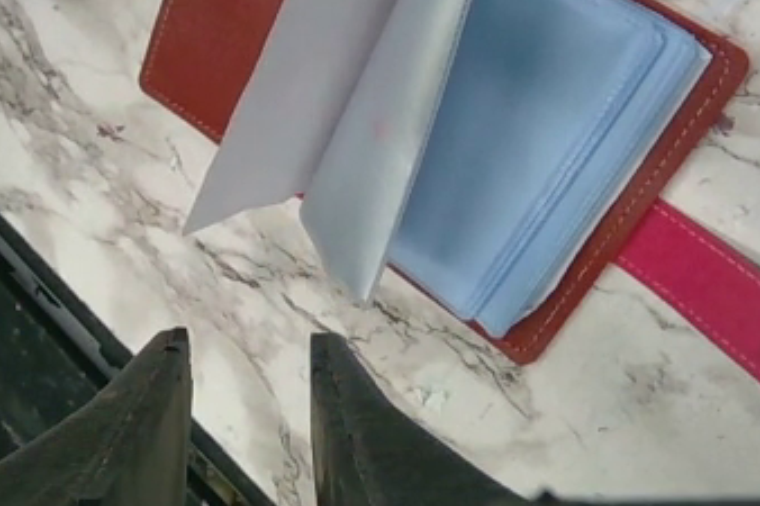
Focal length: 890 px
In the photo, the pink strap at pixel (743,311) is found to the right of the gripper.
The approach-axis offset between the TCP and the pink strap at pixel (743,311) is 4.1 cm.
